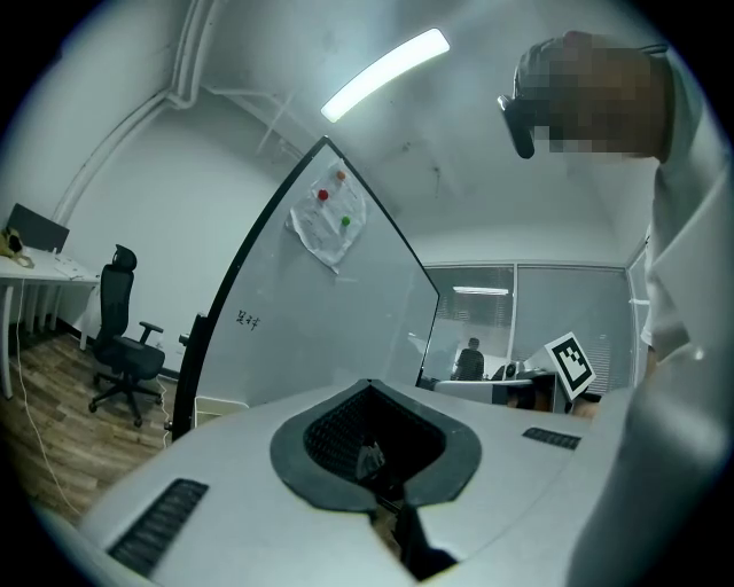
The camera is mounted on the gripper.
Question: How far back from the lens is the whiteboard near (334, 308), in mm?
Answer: I'd say 506 mm.

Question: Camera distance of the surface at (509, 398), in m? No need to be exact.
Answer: Close to 0.12 m.

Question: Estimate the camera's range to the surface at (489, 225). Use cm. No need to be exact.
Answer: 179 cm from the camera.

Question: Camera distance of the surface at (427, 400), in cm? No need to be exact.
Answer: Its depth is about 8 cm.

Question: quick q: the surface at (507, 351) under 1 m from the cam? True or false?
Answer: False

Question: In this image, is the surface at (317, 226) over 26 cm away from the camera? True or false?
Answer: True

